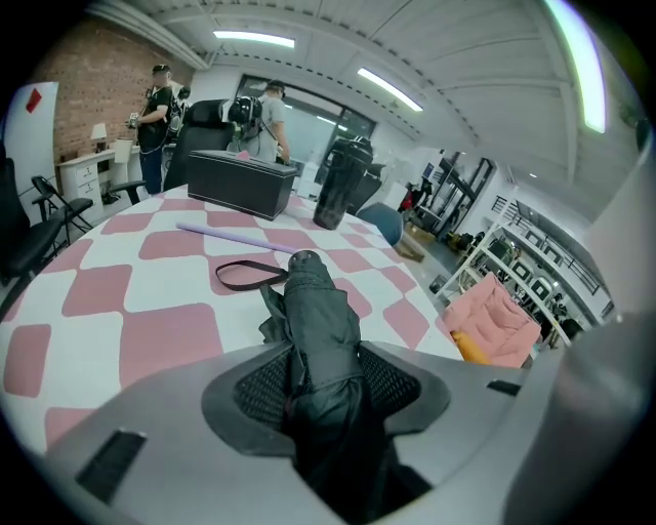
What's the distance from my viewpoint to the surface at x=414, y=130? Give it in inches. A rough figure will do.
around 124 inches
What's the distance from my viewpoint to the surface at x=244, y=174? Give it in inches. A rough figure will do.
around 9 inches
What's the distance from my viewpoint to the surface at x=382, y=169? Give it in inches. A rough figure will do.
around 140 inches
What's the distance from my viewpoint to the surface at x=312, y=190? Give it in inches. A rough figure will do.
around 147 inches
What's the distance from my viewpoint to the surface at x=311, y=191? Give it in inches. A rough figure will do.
around 148 inches
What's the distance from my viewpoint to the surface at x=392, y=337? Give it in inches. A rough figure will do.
around 7 inches
